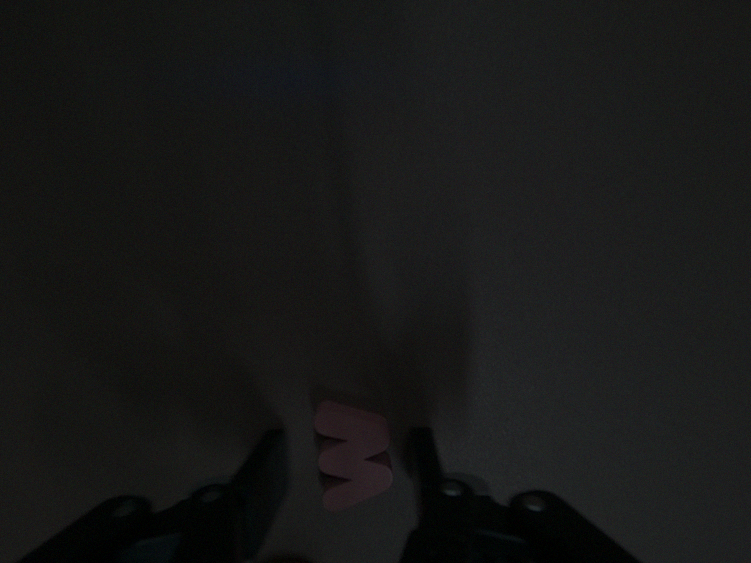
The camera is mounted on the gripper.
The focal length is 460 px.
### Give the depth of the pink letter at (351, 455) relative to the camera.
15.1 centimeters

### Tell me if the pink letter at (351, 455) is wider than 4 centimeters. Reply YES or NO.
NO

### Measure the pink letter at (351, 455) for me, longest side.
3.4 centimeters

